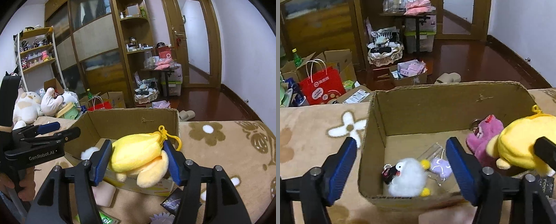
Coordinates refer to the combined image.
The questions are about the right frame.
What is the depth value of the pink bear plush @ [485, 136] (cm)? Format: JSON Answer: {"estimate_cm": 24.1}
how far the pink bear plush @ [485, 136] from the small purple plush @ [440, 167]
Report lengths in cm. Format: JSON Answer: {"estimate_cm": 8.7}
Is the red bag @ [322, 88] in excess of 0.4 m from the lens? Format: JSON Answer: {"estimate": true}
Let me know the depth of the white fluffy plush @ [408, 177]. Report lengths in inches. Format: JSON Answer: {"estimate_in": 7.5}
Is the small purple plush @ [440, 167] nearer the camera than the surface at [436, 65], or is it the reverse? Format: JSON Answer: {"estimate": "small purple plush @ [440, 167]"}
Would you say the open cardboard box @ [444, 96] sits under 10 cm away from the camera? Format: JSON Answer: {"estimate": false}
